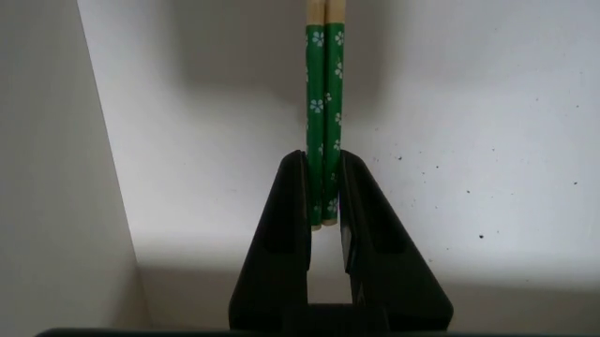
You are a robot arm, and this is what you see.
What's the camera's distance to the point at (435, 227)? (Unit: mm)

It's roughly 177 mm from the lens.

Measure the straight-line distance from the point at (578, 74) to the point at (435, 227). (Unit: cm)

I get 9.8 cm.

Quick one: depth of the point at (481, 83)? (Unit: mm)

Estimated at 139 mm.

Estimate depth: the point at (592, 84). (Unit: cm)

It's about 13.6 cm away.

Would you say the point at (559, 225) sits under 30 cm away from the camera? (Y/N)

Y

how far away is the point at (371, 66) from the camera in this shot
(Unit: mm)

Maybe 139 mm.

